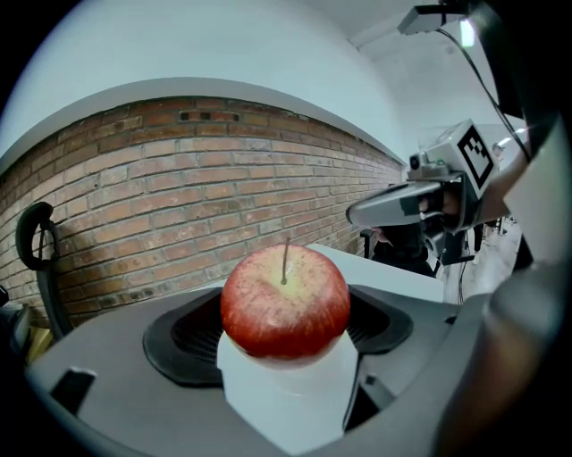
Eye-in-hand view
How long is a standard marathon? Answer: About 42.2 kilometres
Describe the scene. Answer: A red apple with a thin stem sits in front of the camera, close to the gripper's dark parts. Behind it is a brick wall with a white surface above. On the right is another handheld or robotic device with a black-and-white square marker on it.
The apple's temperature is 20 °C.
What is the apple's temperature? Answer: The apple's temperature is 20 °C.
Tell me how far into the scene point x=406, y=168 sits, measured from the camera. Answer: 204.1 cm
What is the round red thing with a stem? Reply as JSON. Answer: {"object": "apple"}
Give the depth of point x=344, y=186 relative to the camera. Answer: 86.3 cm
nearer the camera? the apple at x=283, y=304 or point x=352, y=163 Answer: The apple at x=283, y=304
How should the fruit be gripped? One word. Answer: Gently
